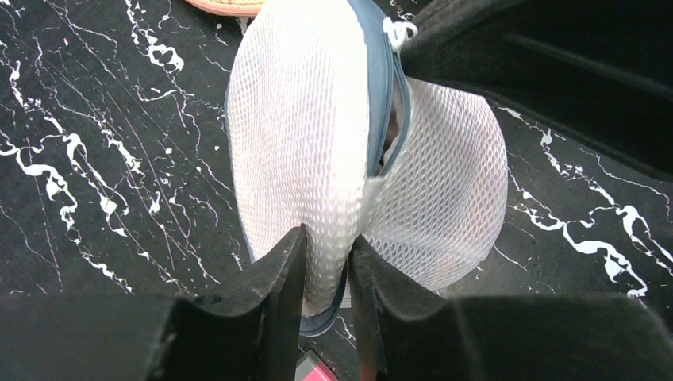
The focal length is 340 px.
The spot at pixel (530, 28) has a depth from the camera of 7.9 centimetres.
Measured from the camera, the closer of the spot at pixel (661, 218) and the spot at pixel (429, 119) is the spot at pixel (429, 119).
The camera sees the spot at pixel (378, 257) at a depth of 10.4 centimetres.
